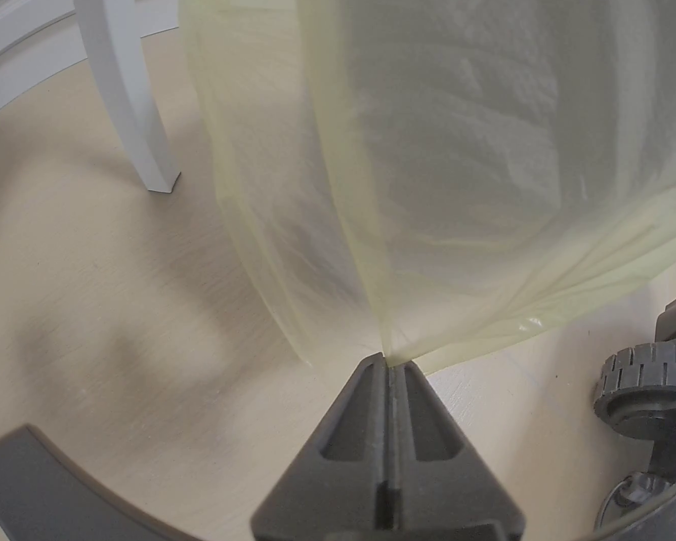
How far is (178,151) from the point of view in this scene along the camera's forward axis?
0.226 meters

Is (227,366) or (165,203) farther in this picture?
(165,203)

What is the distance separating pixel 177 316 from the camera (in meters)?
0.178

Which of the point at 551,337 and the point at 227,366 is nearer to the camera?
the point at 227,366

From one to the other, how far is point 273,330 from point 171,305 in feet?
0.253

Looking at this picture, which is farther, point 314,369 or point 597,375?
point 597,375

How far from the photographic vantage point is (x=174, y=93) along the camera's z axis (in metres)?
0.252

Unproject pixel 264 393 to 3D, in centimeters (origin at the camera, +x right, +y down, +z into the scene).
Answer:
(-5.1, 8.3, 17.3)

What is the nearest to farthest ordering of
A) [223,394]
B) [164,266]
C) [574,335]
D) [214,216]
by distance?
[223,394] → [164,266] → [214,216] → [574,335]

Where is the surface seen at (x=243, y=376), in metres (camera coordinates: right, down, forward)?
(-0.065, 0.072, 0.175)

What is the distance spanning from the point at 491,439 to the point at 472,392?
0.046 metres

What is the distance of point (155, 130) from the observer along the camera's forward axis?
15.7 cm

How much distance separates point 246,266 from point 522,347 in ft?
0.858

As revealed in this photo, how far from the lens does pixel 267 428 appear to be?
0.543ft

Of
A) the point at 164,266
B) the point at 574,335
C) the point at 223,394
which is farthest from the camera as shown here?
the point at 574,335

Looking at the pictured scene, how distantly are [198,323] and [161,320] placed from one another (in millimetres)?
27

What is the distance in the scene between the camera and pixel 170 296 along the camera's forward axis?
182mm

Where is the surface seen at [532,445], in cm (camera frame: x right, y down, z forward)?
(16.9, 17.4, 18.4)

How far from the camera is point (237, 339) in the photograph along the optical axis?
183mm

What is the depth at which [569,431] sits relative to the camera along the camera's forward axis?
193 millimetres

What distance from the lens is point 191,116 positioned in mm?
244

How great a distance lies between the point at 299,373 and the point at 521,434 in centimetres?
20.5

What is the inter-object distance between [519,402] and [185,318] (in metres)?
0.285
